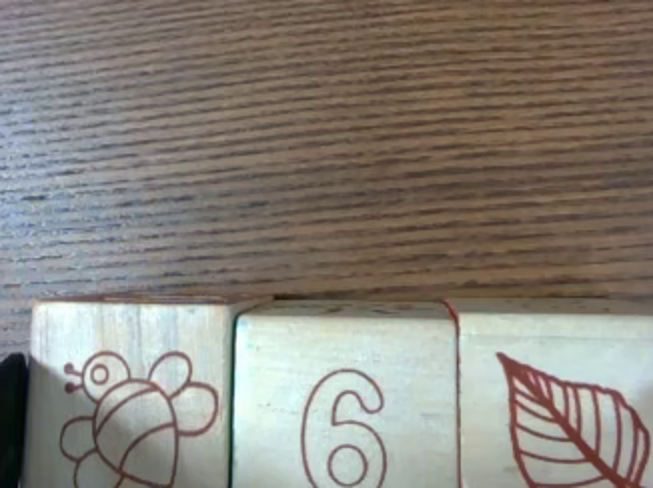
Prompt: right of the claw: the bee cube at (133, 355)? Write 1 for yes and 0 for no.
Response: 0

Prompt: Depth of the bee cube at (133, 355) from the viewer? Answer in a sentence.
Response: It's 3.3in away.

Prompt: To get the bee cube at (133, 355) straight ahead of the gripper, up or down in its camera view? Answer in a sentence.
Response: The gripper should go up.

